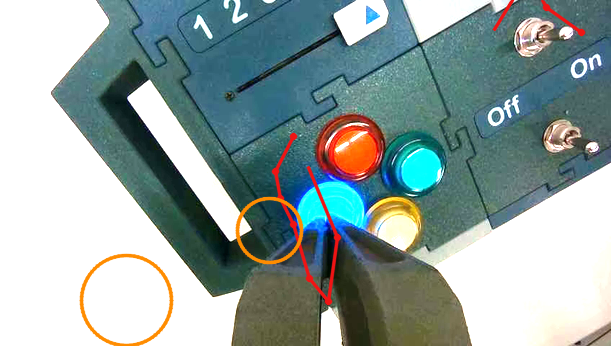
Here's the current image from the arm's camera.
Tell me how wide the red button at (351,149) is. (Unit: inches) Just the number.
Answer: 1.2
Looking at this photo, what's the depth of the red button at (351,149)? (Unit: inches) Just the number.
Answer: 5.5
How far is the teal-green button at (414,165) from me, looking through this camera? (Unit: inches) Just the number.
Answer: 5.8
